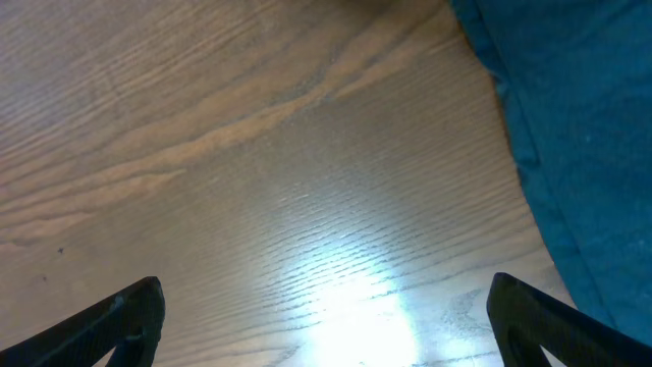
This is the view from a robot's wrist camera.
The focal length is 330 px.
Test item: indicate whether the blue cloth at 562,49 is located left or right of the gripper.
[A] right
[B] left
A
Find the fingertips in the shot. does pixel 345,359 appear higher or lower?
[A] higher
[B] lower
B
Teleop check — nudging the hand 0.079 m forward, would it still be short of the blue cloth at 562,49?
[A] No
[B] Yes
B
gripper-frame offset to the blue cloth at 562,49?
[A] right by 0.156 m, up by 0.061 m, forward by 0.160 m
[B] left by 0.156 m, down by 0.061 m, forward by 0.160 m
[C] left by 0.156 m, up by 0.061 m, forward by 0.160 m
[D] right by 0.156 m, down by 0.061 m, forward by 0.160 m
A
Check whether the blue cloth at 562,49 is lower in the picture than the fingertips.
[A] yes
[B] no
B
